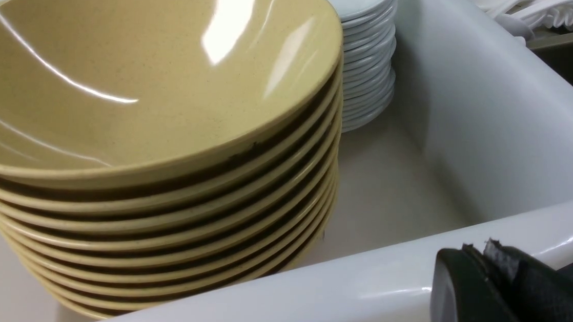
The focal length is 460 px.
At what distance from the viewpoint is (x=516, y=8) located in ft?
1.52

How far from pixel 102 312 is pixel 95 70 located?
0.16 m

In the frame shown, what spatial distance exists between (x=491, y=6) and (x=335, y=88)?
1.058 ft

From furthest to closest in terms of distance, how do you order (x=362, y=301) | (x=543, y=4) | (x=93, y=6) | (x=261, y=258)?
(x=543, y=4), (x=93, y=6), (x=261, y=258), (x=362, y=301)

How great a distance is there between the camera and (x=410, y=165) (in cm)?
43.7

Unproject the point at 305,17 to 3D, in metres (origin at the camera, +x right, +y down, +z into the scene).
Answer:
(0.012, -0.090, 0.290)

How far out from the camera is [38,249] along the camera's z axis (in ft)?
0.74

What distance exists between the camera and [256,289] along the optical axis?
7.76 inches

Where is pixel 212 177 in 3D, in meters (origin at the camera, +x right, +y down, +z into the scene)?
(-0.031, 0.007, 0.196)

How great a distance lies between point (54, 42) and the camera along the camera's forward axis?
0.31 meters

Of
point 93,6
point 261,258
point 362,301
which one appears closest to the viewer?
point 362,301

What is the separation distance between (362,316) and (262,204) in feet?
0.22

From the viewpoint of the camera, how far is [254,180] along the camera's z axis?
0.21 m

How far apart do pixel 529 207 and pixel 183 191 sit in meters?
0.24

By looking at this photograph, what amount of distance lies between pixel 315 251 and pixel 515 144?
0.17 meters

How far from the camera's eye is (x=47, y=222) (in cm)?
20.4

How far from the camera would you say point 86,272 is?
228mm

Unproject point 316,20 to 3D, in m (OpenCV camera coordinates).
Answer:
(0.018, -0.085, 0.279)

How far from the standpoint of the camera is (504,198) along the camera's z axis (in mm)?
337

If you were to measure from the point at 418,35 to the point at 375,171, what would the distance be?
0.13m

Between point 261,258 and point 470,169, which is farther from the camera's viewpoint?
point 470,169

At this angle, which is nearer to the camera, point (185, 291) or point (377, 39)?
point (185, 291)
